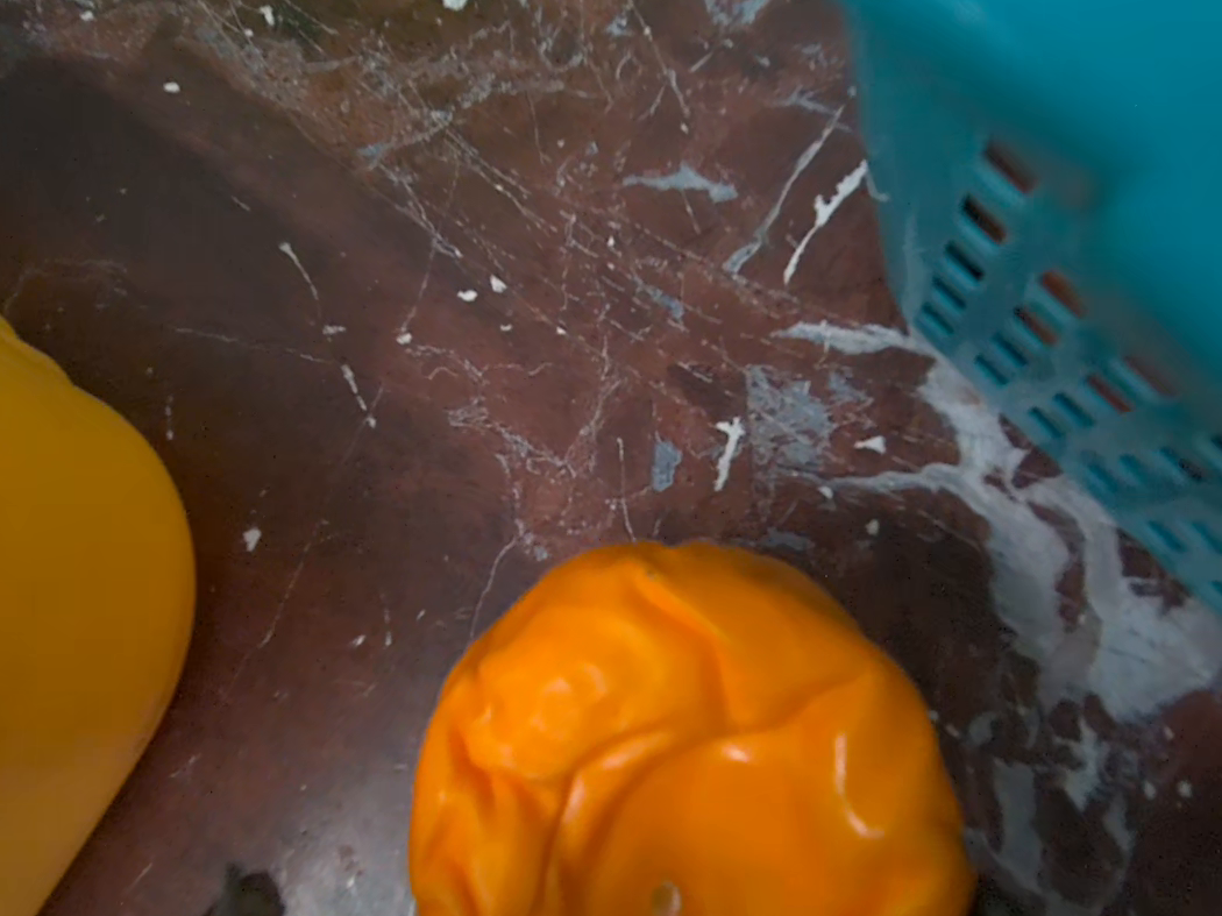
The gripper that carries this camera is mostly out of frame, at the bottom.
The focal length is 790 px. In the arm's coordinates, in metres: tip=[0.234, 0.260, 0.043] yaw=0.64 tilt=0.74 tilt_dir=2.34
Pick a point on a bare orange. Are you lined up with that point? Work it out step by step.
Bare orange: at (688, 822)
Spot straight below the gripper: (611, 911)
Gap right in the picture: about 0.010 m
Gap up in the picture: about 0.011 m
Picture right, in the arm's axes = (cos(yaw), sin(yaw)) = (cos(0.64), sin(0.64)) = (0.802, 0.597)
Picture up, in the arm's axes = (-sin(yaw), cos(yaw)) = (-0.597, 0.802)
Move = gap right * picture right + gap up * picture up = 0.010 * (0.802, 0.597) + 0.011 * (-0.597, 0.802) = (0.001, 0.015) m
Goal = tip + move = (0.234, 0.260) + (0.001, 0.015) = (0.235, 0.275) m
Length of the move = sqrt(0.001^2 + 0.015^2) = 0.015 m
Lined up (within 0.02 m)? 0.015 < 0.02, so yes
